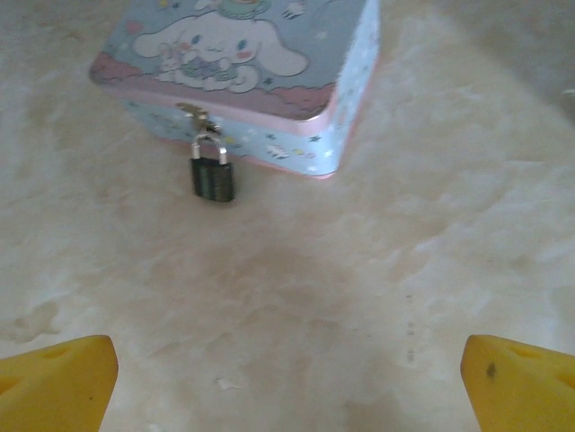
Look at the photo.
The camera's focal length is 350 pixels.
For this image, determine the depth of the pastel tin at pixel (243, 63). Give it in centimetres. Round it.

21 cm

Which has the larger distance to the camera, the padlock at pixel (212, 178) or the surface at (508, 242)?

the padlock at pixel (212, 178)

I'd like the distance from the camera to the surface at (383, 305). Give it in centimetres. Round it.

21 cm

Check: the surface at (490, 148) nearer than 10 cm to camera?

no

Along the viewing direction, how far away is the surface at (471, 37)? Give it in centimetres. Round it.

27 cm

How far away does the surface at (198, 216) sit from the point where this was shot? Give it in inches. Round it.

11 in

